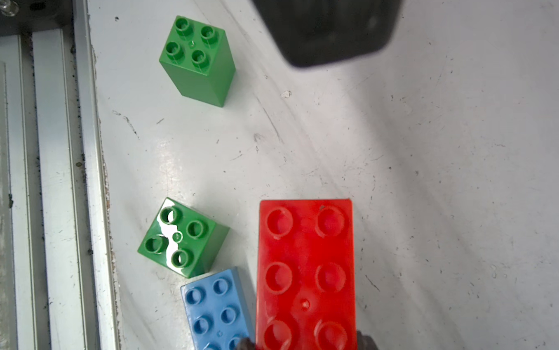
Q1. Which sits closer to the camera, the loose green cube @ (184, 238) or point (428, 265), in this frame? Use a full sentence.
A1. Of the loose green cube @ (184, 238) and point (428, 265), the camera is closer to the loose green cube @ (184, 238).

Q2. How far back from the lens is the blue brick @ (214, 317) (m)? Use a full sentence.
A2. As far as I can tell, the blue brick @ (214, 317) is 0.162 m from the camera.

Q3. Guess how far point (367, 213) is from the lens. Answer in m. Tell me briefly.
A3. The depth of point (367, 213) is 0.194 m.

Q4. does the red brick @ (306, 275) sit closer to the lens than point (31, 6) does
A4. yes

